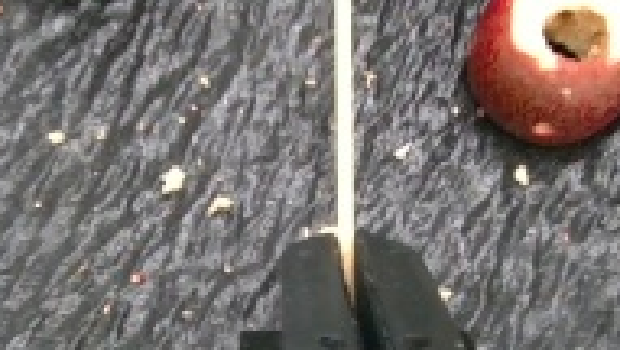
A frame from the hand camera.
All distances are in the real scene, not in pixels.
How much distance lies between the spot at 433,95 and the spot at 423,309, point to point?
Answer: 59 mm
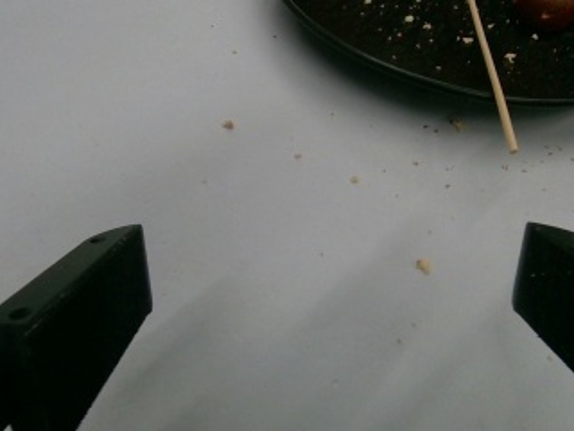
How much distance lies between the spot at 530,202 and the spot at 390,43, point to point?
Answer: 88 mm
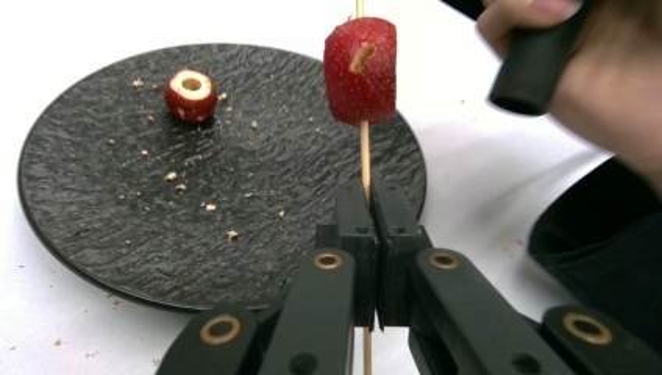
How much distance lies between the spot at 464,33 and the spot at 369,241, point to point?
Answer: 433 mm
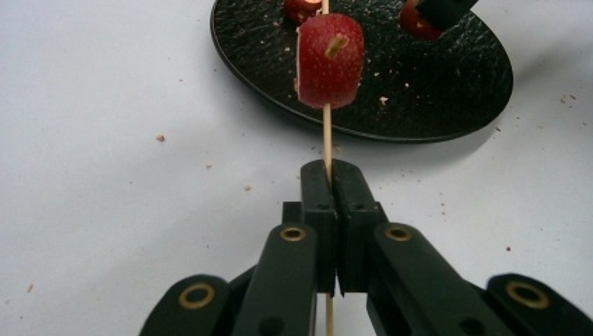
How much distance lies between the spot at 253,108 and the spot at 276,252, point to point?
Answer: 136 mm
